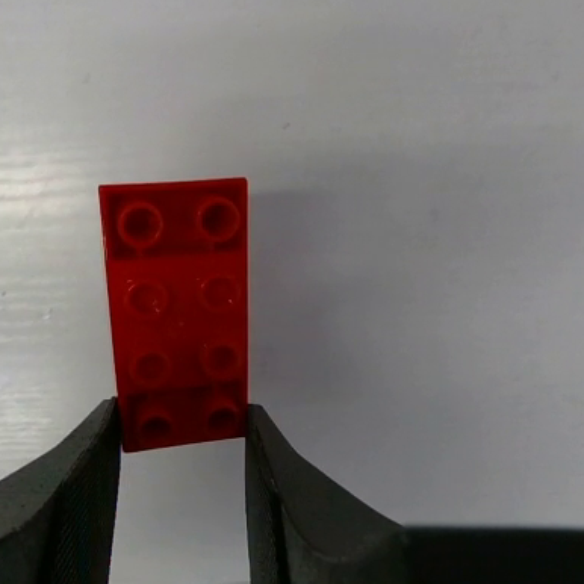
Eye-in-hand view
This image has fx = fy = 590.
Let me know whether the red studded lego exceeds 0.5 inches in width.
yes
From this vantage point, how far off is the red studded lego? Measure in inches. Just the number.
5.0
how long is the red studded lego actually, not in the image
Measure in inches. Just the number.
2.4
